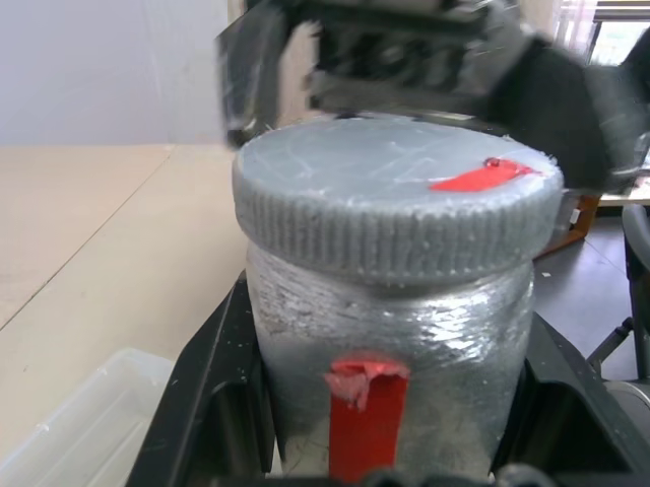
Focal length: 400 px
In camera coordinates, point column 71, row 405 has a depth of 19 cm.
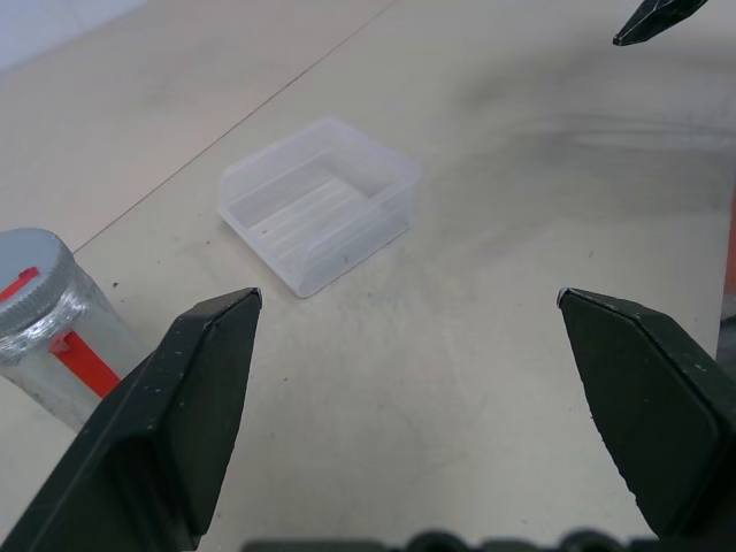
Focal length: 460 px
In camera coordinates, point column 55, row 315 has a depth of 16 cm.
